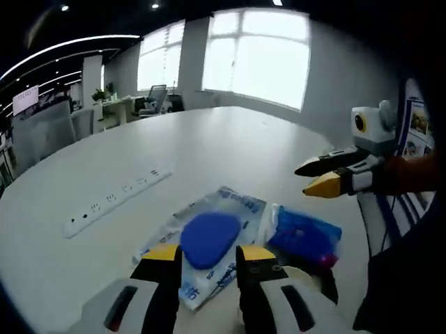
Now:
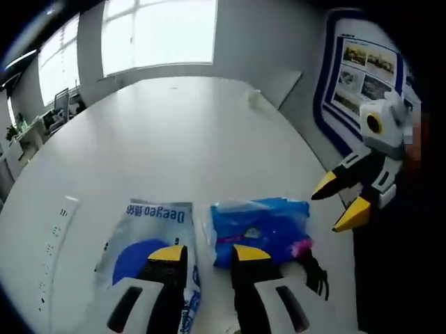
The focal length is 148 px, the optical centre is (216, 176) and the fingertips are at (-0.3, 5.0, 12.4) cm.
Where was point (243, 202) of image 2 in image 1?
[301, 211]
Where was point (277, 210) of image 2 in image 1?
[320, 224]
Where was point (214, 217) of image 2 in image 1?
[280, 212]
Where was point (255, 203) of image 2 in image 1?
[308, 214]
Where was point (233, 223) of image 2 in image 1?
[290, 221]
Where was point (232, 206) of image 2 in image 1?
[293, 210]
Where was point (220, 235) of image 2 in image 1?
[279, 226]
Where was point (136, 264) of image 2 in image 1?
[211, 225]
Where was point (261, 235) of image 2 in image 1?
[304, 238]
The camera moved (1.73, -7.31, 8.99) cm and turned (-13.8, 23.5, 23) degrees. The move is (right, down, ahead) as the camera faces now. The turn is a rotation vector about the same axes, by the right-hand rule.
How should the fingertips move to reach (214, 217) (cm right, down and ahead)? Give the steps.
In image 1: (280, 212)
Lens distortion: small
Corrected for the turn = (280, 212) rotated by (13.8, -23.5, -23) degrees = (218, 161)
Shift in y = 161 - 217 = -56 px
Pixels from centre = 161 - 176 = -15 px
Depth = (focal length × move down - pixels from centre × move ahead) / shift = (148 × (-7.31) - (-15) × 8.99) / (-56) = (-1081.88 - (-134.85)) / (-56) = -947.03 / (-56) = 16.9 cm
Right of the camera = (x - centre x) × depth / focal length = (214 - 216) × 16.9 / 148 = -0.2 cm
Down from the camera = (y - centre y) × depth / focal length = (217 - 176) × 16.9 / 148 = 4.7 cm
Offset = (right, down, depth) - fingertips = (-0.2, 4.7, 16.9) - (-0.3, 5.0, 12.4) = (0.1, -0.3, 4.5) cm
Would the fingertips close on that exact spot? no
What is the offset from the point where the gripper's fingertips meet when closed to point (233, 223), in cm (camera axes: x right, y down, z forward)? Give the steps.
In image 1: (290, 221)
Lens distortion: large, but it has little effect on this depth
Corrected for the turn = (290, 221) rotated by (13.8, -23.5, -23) degrees = (227, 165)
Shift in y = 165 - 223 = -58 px
Pixels from centre = 165 - 176 = -11 px
Depth = (focal length × move down - pixels from centre × move ahead) / shift = (148 × (-7.31) - (-11) × 8.99) / (-58) = (-1081.88 - (-98.89)) / (-58) = -982.99 / (-58) = 16.9 cm
Right of the camera = (x - centre x) × depth / focal length = (233 - 216) × 16.9 / 148 = 1.9 cm
Down from the camera = (y - centre y) × depth / focal length = (223 - 176) × 16.9 / 148 = 5.4 cm
Offset = (right, down, depth) - fingertips = (1.9, 5.4, 16.9) - (-0.3, 5.0, 12.4) = (2.2, 0.4, 4.5) cm
Would the fingertips close on that exact spot? no
